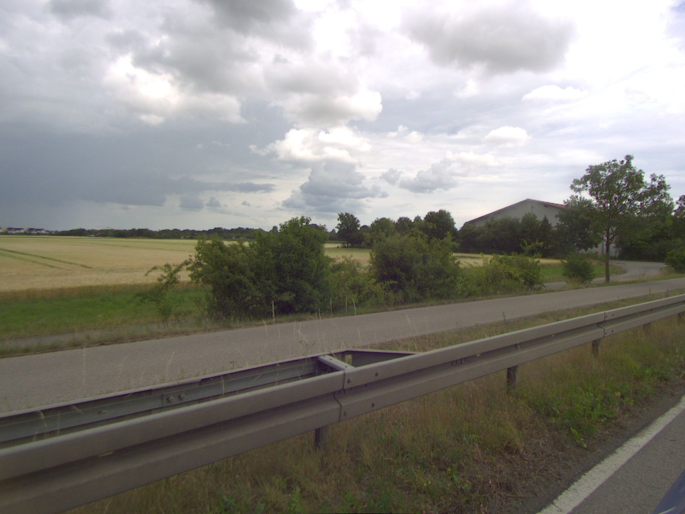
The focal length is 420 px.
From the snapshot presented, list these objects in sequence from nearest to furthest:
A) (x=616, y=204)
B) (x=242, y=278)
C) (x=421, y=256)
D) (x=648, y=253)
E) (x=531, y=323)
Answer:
(x=531, y=323) → (x=242, y=278) → (x=421, y=256) → (x=616, y=204) → (x=648, y=253)

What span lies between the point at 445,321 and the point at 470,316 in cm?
107

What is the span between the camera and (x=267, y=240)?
10489mm

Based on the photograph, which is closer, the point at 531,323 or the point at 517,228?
the point at 531,323

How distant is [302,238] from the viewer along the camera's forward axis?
36.2ft

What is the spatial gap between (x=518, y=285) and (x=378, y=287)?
20.0 feet

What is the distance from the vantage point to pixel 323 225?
11308 mm

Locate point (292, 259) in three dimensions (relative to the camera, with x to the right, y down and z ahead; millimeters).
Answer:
(-1198, 54, 10252)

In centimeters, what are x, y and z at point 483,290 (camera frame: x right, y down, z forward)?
(521, 120, 1550)

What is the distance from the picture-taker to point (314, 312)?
10.4 meters

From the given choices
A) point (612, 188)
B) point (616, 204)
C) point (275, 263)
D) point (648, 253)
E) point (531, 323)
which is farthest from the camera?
point (648, 253)

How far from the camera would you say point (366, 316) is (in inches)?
371

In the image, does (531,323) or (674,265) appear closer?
(531,323)

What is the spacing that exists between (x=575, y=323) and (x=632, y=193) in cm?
1967

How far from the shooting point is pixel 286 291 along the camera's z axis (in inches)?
382

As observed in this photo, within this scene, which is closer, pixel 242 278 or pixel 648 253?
pixel 242 278

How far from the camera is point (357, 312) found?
10.4 metres

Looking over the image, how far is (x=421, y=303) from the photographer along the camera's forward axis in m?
11.7

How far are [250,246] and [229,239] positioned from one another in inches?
47.8

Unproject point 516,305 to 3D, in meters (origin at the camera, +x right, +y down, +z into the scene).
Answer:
(4.80, 1.28, 11.53)

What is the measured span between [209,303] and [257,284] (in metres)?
1.14

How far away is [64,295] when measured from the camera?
1786 cm

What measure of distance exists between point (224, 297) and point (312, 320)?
8.50ft
